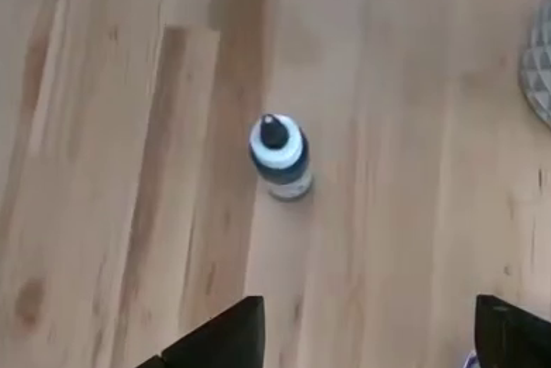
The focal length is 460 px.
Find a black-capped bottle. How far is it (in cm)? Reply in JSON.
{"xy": [278, 143], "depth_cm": 24.3}
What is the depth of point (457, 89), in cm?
35.0
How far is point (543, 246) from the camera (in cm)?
33.4
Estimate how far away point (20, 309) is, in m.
0.325
